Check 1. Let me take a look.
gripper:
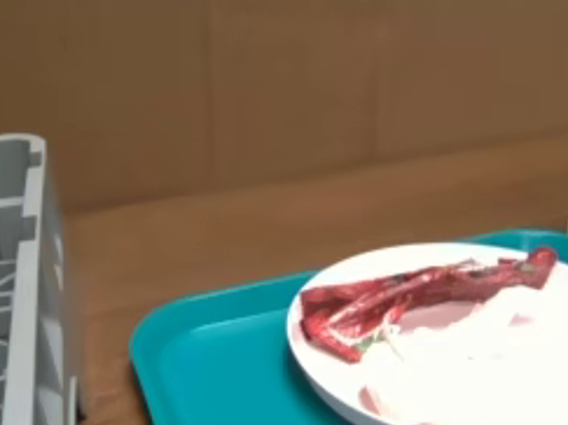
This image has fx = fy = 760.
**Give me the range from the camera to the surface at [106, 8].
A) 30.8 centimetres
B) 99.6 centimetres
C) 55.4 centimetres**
C)

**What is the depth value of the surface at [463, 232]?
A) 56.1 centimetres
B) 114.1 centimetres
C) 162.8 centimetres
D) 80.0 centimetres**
A)

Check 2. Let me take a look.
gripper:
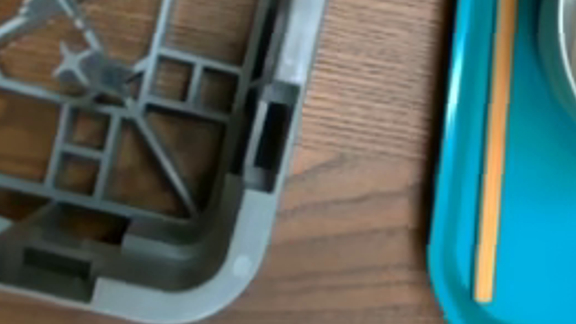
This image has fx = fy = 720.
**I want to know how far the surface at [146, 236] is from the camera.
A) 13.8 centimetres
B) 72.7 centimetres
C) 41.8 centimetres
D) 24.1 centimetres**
D)

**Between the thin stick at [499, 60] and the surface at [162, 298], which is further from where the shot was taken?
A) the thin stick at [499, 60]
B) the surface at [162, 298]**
A)

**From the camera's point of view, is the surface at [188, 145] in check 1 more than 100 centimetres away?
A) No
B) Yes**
A)

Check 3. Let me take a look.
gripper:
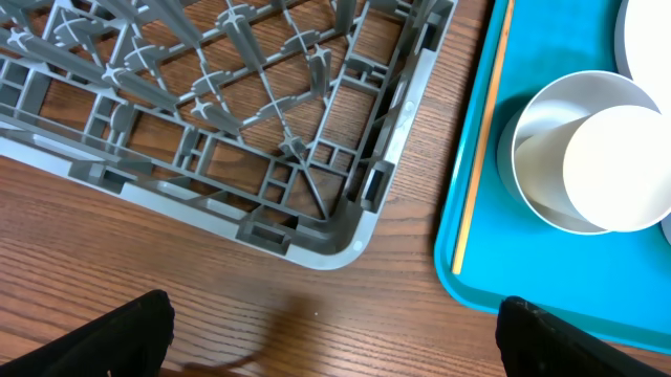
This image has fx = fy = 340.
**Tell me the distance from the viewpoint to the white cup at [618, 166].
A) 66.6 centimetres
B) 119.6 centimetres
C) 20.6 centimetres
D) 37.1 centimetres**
C)

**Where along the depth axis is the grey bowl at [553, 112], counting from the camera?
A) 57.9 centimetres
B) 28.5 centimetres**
B)

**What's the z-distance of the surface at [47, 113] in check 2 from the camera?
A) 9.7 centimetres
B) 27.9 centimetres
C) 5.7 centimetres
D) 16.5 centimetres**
B)

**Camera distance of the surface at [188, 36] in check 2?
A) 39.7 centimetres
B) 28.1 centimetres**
B)

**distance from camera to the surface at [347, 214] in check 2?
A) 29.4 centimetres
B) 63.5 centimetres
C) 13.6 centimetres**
A)

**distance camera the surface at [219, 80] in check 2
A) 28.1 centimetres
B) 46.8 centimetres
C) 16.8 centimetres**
A)

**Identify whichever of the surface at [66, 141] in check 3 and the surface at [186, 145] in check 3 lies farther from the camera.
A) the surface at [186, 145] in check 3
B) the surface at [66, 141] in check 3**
A)

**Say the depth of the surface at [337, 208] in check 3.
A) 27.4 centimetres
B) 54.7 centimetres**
A)

